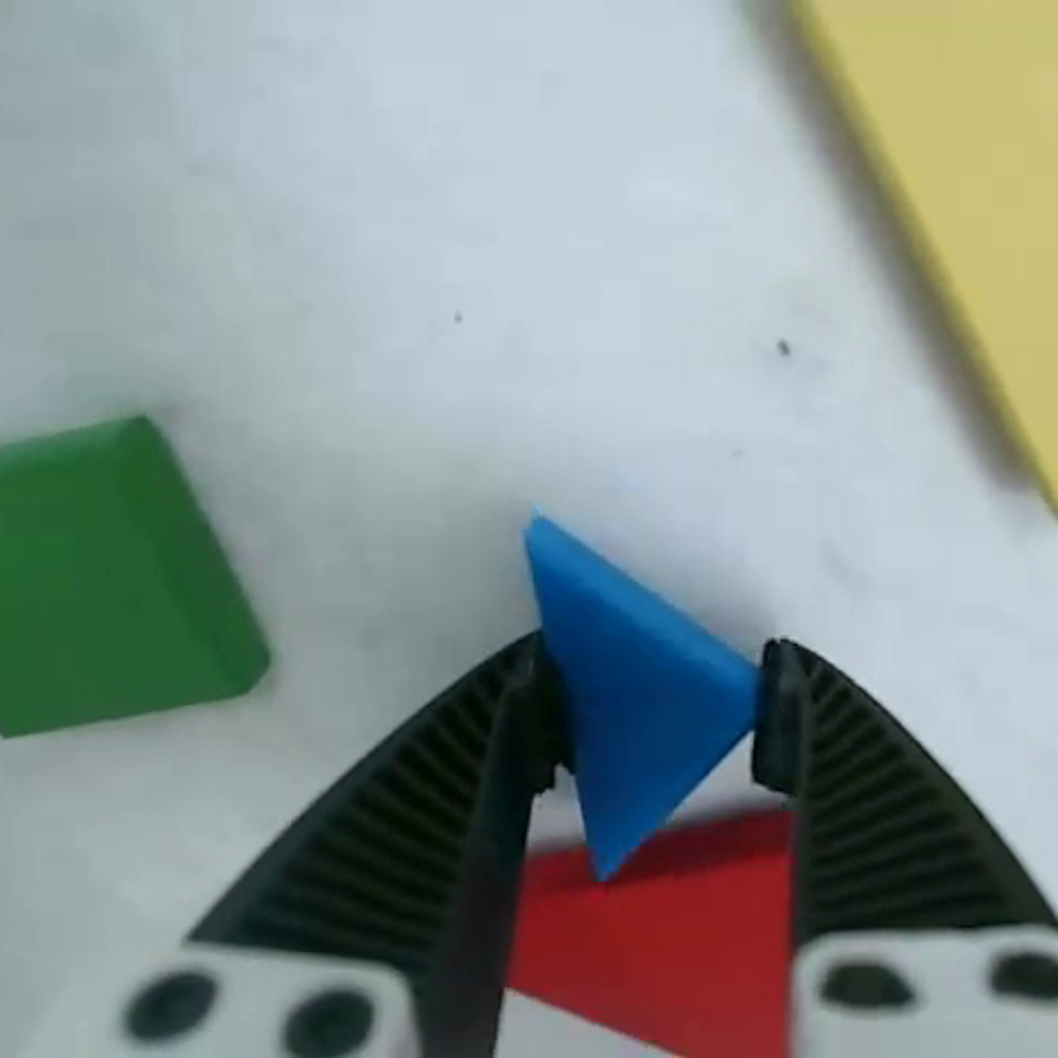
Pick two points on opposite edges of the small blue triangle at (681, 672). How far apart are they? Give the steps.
Real size ≈ 2.3 cm
Endpoints: (564, 698), (747, 659)
Size in the image = √((747 − 564)² + (698 − 659)²) = 187 px
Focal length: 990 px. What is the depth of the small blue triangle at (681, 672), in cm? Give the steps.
Depth = focal length × real size ÷ size in the image = 990 × 2.3 ÷ 187 = 12.2 cm
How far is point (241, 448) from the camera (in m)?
0.115
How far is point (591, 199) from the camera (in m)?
0.102
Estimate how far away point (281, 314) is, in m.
0.108
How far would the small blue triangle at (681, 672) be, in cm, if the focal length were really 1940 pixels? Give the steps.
Depth = focal length × real size ÷ size in the image = 1940 × 2.3 ÷ 187 = 23.9 cm
